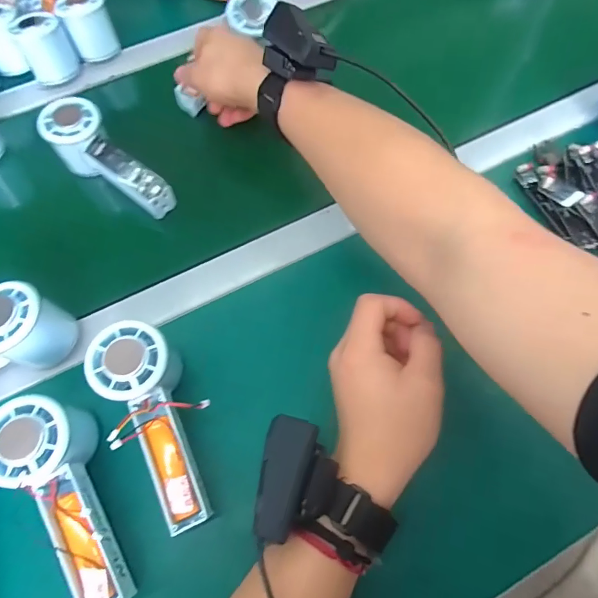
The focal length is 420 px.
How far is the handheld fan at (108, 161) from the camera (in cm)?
41.8
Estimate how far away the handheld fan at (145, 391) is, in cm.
31.7
